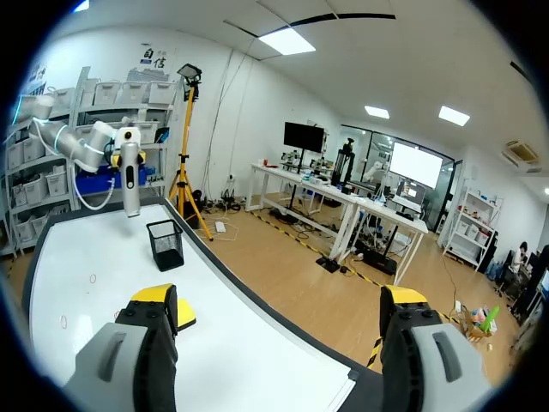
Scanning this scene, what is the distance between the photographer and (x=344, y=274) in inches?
68.07

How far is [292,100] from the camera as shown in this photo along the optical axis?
3395 mm

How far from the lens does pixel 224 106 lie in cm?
239.7

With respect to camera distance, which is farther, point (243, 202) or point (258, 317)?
point (243, 202)

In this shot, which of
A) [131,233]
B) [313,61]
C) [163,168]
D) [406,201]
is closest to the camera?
[131,233]

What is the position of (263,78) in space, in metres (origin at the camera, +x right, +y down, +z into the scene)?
(-0.276, -2.422, 2.685)

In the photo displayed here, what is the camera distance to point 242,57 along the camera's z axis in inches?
86.38

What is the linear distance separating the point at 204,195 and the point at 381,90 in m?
3.803

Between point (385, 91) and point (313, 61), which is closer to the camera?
point (313, 61)

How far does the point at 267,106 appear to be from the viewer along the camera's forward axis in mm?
3002

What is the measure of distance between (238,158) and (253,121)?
28.66 inches

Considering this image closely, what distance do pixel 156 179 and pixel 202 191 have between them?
1.023 metres

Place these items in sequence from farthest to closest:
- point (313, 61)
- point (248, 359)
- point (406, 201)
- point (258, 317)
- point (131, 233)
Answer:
point (313, 61)
point (406, 201)
point (131, 233)
point (258, 317)
point (248, 359)

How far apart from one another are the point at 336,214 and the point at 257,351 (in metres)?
3.525

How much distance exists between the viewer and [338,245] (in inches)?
75.00

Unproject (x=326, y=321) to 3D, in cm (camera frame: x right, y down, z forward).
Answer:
(35.6, 83.3, 113.7)

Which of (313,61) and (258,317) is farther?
(313,61)

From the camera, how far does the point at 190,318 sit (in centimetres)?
24.6

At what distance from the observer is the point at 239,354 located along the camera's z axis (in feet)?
0.730

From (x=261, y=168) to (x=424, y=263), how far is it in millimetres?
2983

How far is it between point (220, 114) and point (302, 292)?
2630mm

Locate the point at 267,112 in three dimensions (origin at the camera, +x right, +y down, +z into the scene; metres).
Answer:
(-0.218, -1.850, 3.056)

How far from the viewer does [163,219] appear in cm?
57.2
